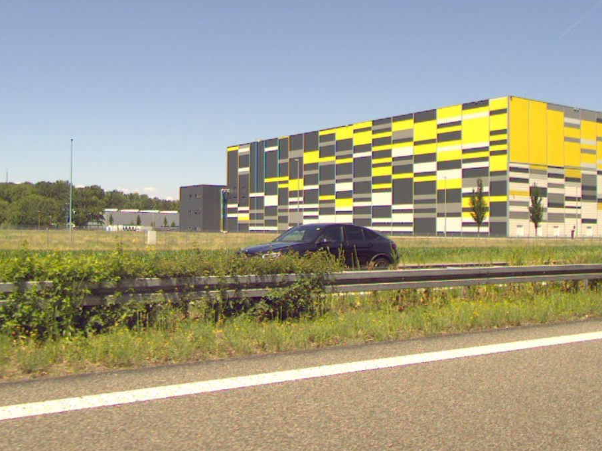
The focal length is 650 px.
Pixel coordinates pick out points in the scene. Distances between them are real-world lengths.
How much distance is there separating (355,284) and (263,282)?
1793 millimetres

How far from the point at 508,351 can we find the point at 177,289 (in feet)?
13.0

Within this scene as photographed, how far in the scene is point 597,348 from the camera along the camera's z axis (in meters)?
8.50

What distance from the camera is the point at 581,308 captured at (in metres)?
12.1

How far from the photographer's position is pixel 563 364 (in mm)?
7379

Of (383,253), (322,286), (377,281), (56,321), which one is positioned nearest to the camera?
(56,321)

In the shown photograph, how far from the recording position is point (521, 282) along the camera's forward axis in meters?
13.9

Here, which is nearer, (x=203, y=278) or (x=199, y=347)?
(x=199, y=347)

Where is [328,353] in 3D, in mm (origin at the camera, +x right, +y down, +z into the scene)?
(271, 1329, 7256)

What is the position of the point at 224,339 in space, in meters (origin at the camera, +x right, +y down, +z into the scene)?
(-0.88, 1.25, 7.40)

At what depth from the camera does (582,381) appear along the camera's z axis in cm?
663

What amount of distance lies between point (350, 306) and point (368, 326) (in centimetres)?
180

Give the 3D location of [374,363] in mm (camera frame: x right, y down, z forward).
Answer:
(704, 1347, 6907)

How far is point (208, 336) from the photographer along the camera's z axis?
288 inches

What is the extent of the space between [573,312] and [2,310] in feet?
29.5

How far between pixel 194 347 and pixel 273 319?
1.41 m

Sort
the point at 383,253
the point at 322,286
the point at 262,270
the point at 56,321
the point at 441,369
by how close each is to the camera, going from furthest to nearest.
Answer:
the point at 383,253 > the point at 322,286 > the point at 262,270 > the point at 56,321 > the point at 441,369

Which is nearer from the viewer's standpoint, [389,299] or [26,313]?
[26,313]

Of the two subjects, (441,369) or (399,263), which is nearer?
(441,369)

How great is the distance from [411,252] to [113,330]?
680 cm

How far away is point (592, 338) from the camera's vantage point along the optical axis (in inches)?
356

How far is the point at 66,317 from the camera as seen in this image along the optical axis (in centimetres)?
730

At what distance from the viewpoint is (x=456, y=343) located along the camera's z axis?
27.1 ft
